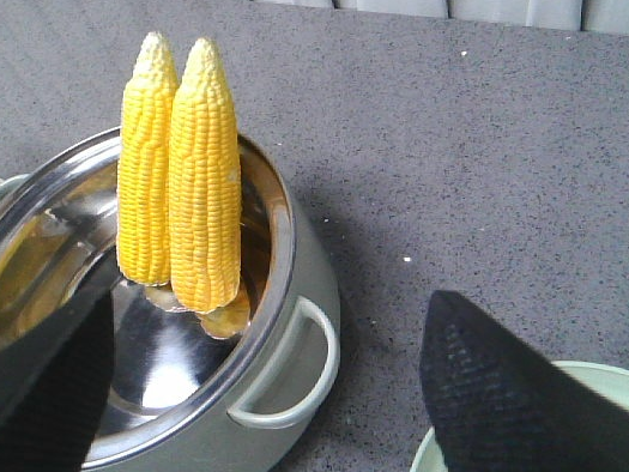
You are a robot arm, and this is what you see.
Along the hand's own axes, what displacement gets it to the pot at 205,412?
1.2 inches left, 5.4 inches down, 5.1 inches forward

